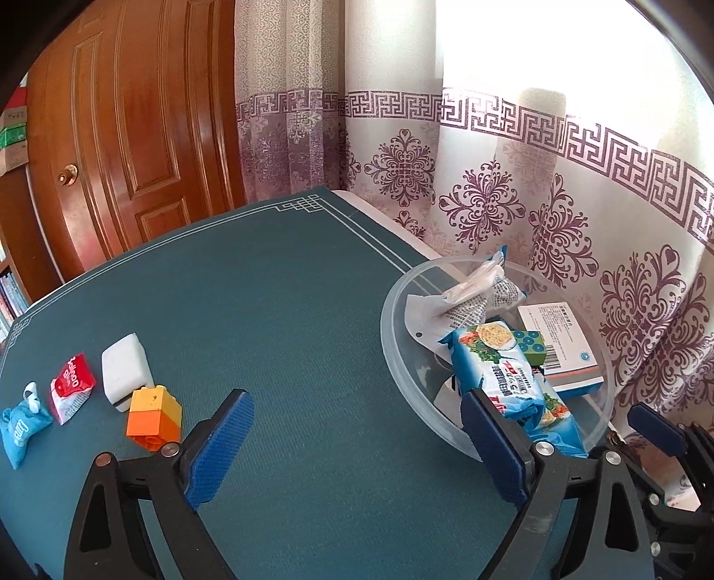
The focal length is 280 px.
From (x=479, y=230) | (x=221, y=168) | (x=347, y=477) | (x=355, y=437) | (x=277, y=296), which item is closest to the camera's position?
(x=347, y=477)

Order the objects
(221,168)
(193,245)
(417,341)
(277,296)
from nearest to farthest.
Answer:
(417,341) < (277,296) < (193,245) < (221,168)

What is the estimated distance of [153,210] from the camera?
0.68 metres

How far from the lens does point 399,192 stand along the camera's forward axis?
463 millimetres

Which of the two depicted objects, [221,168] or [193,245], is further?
[221,168]

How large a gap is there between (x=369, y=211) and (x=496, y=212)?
0.665 ft

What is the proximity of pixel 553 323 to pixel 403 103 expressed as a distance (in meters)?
0.40

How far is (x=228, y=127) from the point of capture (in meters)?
0.67

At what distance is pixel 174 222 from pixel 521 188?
978 mm

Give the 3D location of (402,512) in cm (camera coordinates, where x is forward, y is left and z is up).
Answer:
(13.6, -2.7, -12.3)

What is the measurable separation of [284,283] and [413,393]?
191mm

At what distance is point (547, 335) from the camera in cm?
20.9

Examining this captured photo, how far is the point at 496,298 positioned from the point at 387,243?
0.567 ft

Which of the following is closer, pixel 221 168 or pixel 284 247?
pixel 284 247

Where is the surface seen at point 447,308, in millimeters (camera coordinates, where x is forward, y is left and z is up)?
(213, -71, 4)

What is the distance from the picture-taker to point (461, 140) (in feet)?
0.79

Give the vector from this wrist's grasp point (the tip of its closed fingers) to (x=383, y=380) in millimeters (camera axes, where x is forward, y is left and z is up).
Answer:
(78, -19, -17)

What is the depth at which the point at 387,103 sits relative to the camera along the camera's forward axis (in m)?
0.35

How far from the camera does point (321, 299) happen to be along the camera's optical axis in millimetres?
274

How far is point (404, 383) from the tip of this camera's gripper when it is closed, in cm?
4.8

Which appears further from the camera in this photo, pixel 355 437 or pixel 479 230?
pixel 479 230

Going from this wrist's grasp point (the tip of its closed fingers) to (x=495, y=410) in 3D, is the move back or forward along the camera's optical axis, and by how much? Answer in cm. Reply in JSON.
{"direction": "back", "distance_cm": 4.1}

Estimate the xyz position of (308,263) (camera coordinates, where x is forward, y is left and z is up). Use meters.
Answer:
(0.317, 0.060, 0.059)

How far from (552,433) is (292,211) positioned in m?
0.45

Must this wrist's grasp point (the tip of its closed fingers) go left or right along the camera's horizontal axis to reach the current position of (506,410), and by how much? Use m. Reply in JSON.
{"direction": "right", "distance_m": 0.075}

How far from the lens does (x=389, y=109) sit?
13.93 inches

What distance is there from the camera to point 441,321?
0.22 meters
